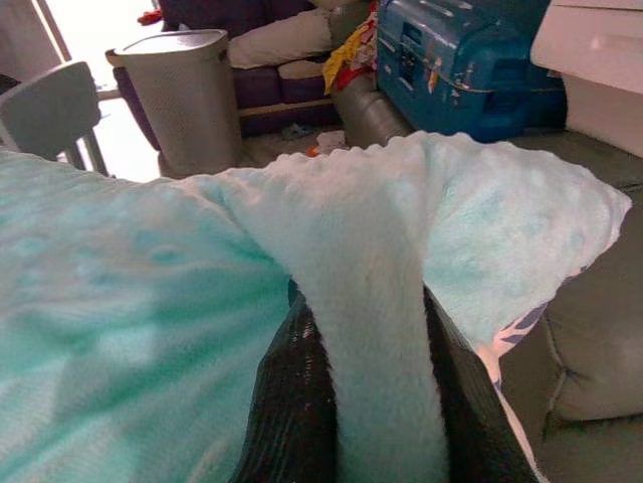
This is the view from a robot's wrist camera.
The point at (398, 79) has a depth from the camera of 1.034m.
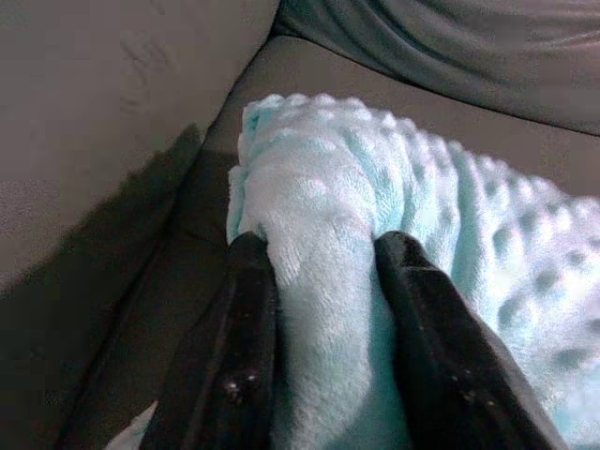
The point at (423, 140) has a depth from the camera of 0.151m.
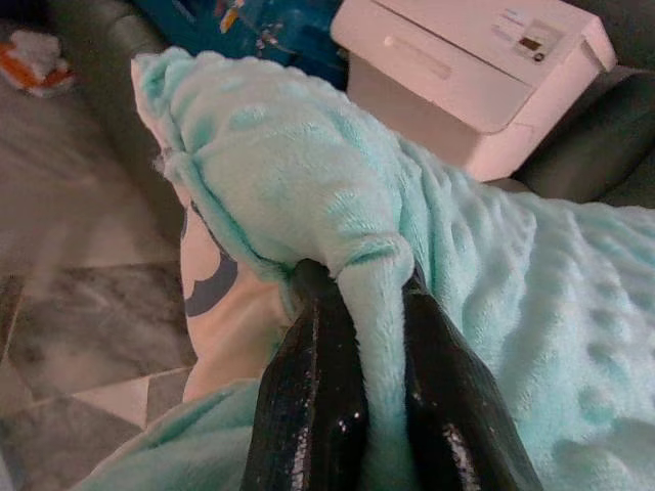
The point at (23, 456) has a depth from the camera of 0.703m.
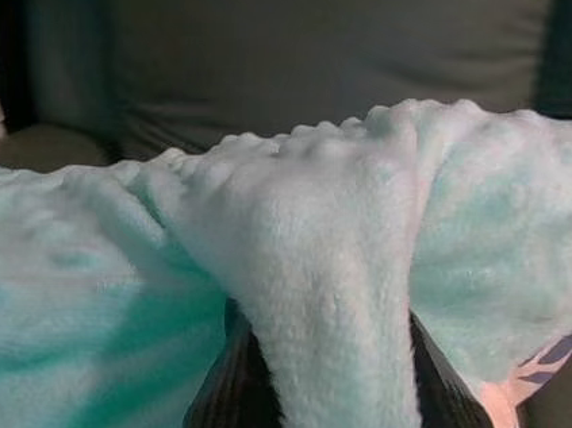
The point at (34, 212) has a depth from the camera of 0.159m.
